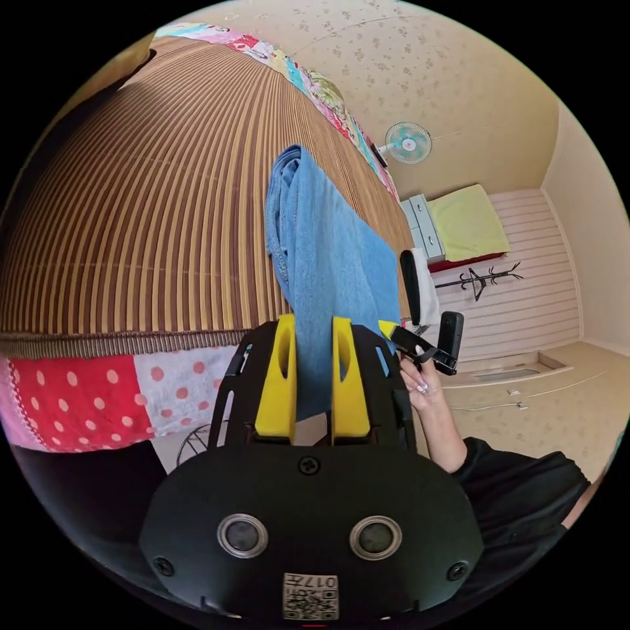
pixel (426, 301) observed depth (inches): 32
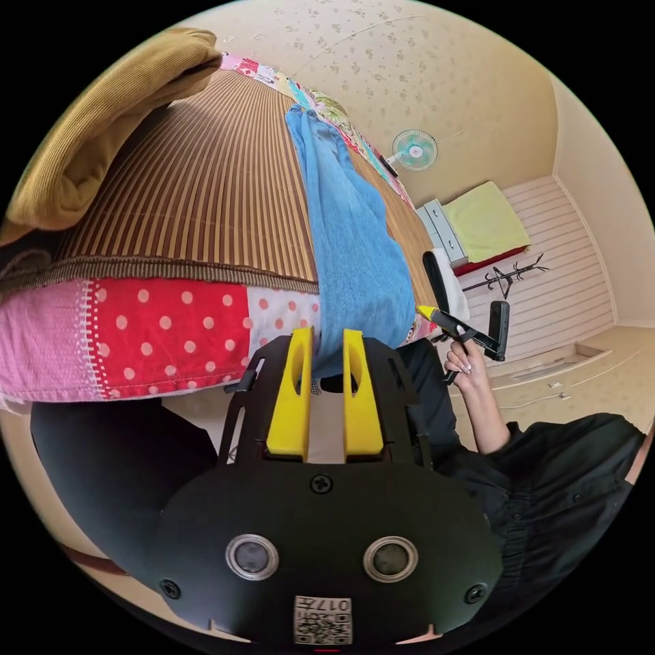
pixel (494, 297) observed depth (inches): 77
